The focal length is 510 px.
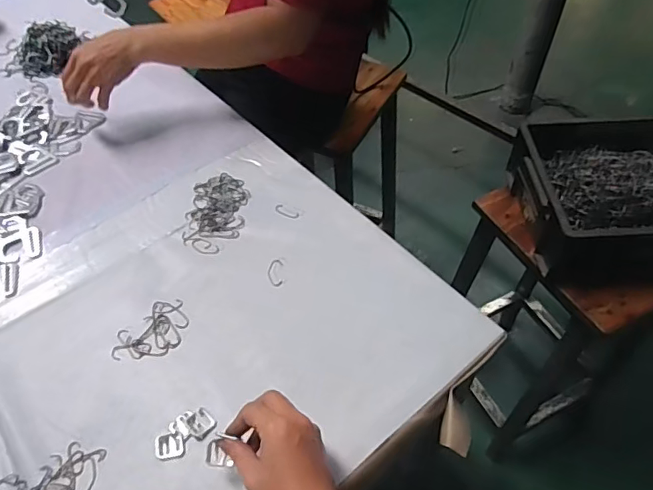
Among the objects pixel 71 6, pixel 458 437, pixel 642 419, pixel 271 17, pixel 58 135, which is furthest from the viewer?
pixel 642 419

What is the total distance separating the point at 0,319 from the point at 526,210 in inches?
30.20

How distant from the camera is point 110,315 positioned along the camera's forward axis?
0.58m

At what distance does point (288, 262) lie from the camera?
61.8cm

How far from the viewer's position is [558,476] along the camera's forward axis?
1.17 meters

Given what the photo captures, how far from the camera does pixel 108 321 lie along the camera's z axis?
0.58m

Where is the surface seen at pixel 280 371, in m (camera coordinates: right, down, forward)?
(-0.048, 0.131, 0.530)

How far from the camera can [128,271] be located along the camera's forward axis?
0.62 metres

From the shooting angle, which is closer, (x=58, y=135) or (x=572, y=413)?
(x=58, y=135)

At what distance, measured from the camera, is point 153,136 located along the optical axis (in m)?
0.78

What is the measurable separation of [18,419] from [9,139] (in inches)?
17.93

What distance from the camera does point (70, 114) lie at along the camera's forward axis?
815 mm

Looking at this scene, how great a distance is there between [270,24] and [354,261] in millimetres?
346

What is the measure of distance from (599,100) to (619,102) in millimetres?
115

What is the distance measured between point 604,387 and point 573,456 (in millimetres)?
176

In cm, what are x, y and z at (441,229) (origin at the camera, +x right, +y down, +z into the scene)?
(36.6, -5.0, 162.0)

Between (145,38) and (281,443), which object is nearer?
(281,443)

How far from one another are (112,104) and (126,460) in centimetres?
56.0

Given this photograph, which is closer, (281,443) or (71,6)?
(281,443)

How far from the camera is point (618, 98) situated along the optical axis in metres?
2.01

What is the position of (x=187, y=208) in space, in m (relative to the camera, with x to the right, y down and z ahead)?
(-0.185, -0.048, 0.676)

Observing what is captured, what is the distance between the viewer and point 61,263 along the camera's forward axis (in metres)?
0.63

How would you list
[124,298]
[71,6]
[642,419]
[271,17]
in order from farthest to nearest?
1. [642,419]
2. [71,6]
3. [271,17]
4. [124,298]
